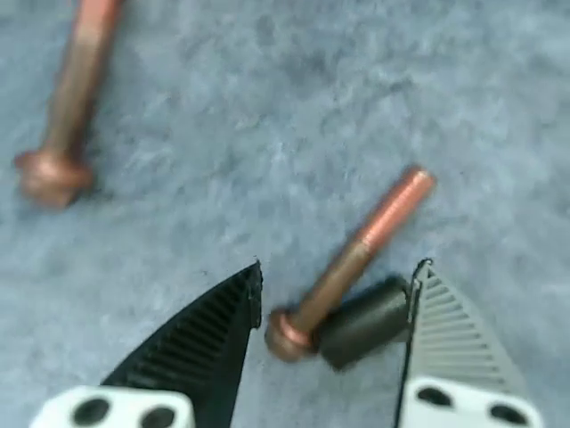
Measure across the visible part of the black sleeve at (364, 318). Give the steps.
True size ≈ 1.7 cm
Edges: (353, 299), (380, 346)
Apparent size = sqrt((380 - 353)^2 + (346 - 299)^2) = 54 px
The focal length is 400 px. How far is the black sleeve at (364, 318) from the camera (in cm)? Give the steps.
Distance from the camera = focal length * true size / apparent size = 400 * 1.7 / 54 = 12.6 cm
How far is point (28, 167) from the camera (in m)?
0.113
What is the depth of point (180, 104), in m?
0.117
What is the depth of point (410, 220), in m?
0.129
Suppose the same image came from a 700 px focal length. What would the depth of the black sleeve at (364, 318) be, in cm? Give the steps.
Distance from the camera = focal length * true size / apparent size = 700 * 1.7 / 54 = 22.0 cm
